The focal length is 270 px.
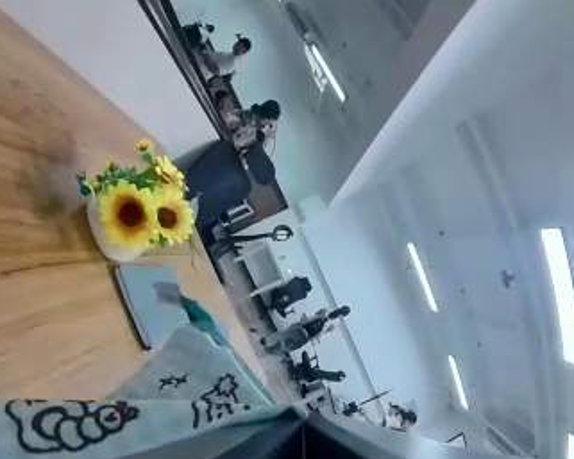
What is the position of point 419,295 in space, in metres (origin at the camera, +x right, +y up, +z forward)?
(2.646, -1.263, 4.888)

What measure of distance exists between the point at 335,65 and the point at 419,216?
2.940m

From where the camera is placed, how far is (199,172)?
1235 millimetres

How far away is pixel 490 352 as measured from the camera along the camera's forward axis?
3.294m

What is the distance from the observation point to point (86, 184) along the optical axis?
34.0cm

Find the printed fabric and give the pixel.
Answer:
(90, 427)

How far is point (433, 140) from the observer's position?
10.458ft

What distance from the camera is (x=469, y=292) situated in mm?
3551

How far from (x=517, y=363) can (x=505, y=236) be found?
1939mm

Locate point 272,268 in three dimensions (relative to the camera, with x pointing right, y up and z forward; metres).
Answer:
(-0.280, -0.749, 5.140)

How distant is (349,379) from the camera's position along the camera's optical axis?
15.311 feet

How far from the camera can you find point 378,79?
3.439 meters

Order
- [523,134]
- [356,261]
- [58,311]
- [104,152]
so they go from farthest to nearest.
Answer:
[356,261]
[523,134]
[104,152]
[58,311]

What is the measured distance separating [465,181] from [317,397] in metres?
4.360

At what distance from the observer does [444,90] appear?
1.800 m

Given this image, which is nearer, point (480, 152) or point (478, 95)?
point (478, 95)

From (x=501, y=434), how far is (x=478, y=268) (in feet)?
9.902

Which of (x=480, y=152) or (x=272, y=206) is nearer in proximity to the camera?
(x=480, y=152)
